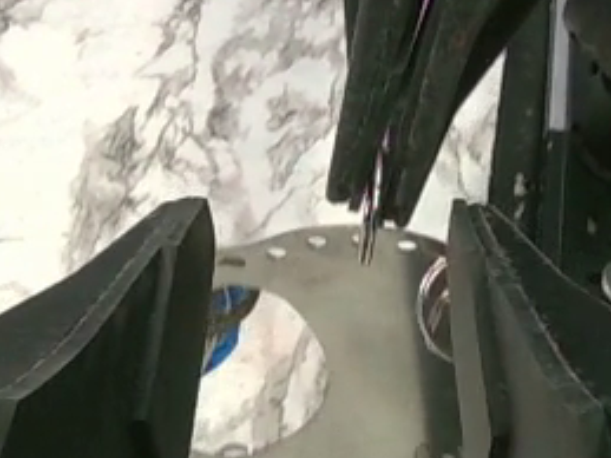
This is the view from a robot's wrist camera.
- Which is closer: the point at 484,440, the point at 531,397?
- the point at 531,397
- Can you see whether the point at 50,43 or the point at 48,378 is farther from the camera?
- the point at 50,43
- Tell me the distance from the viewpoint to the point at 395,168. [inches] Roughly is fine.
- ~7 in
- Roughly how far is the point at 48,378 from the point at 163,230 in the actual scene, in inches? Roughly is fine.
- ~2 in
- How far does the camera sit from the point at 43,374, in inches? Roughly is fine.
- ~3 in
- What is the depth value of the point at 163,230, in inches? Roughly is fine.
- ~5 in
